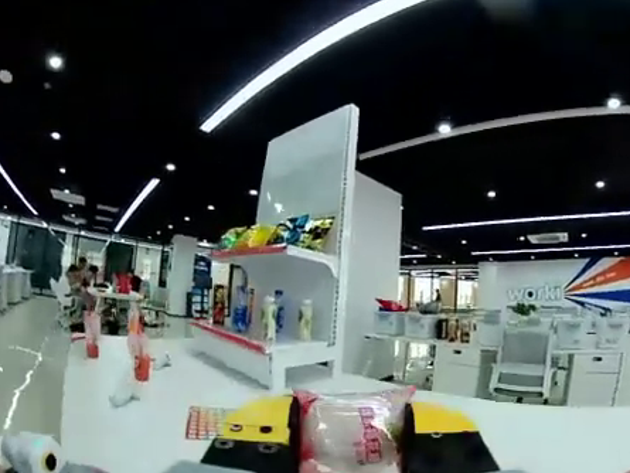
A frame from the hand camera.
Q: What is the distance between the camera and the white table located at x=564, y=460 in m? Just the number.
A: 0.33
Q: what depth is the spot at pixel x=136, y=288 at
Use m. Just the number.
A: 6.18
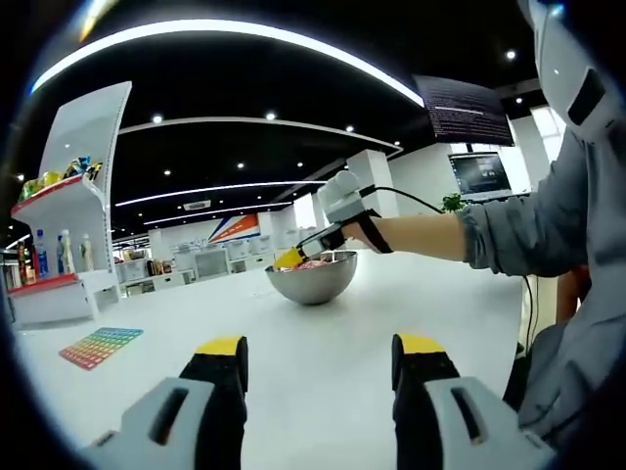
Q: What is the distance between the camera and the bare table located at x=391, y=294 in m? Just the number.
A: 0.39
Q: what depth is the spot at pixel x=412, y=186 at
Use m. Just the number.
A: 4.91
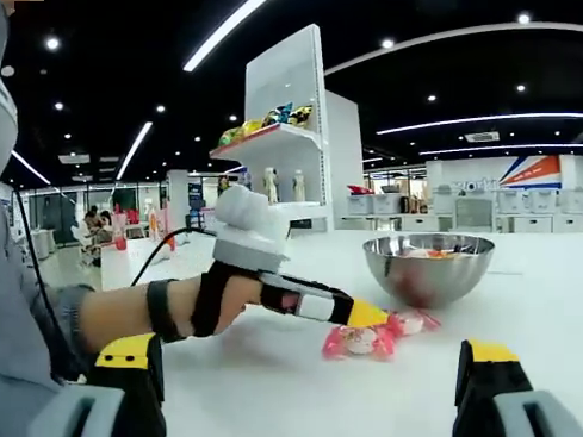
Q: What is the distance between the camera and the packets located at x=374, y=339 in m? Just the number.
A: 0.22
Q: what depth is the spot at pixel x=392, y=162 at
Use m. Just the number.
A: 5.75
